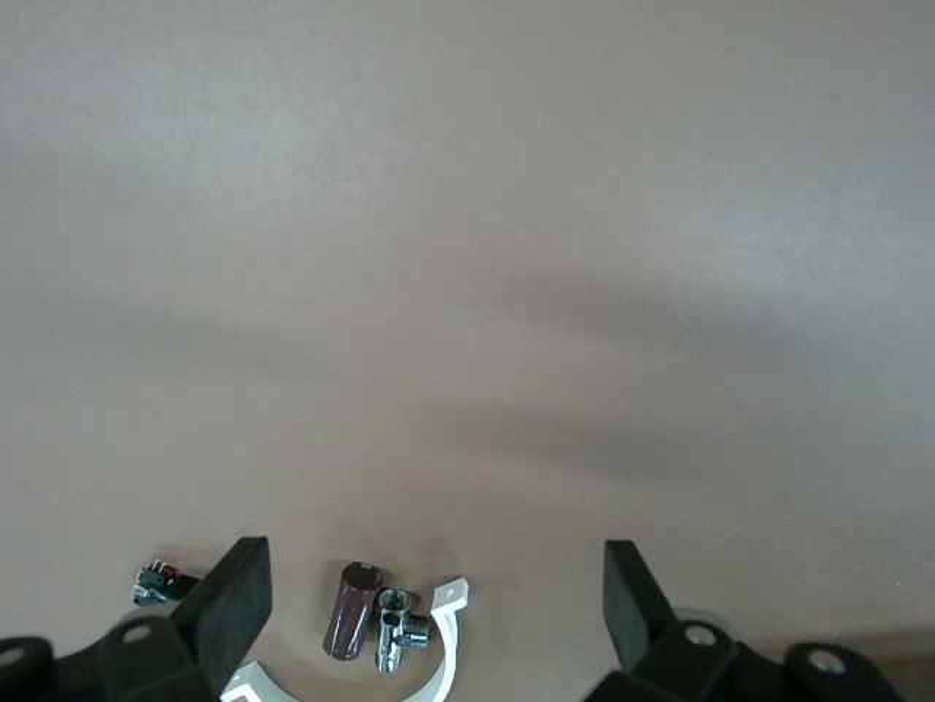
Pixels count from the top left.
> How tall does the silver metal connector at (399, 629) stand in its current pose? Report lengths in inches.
0.8 inches
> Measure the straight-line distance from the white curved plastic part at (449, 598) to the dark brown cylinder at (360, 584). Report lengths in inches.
2.5 inches
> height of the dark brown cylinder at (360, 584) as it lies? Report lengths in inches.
1.0 inches
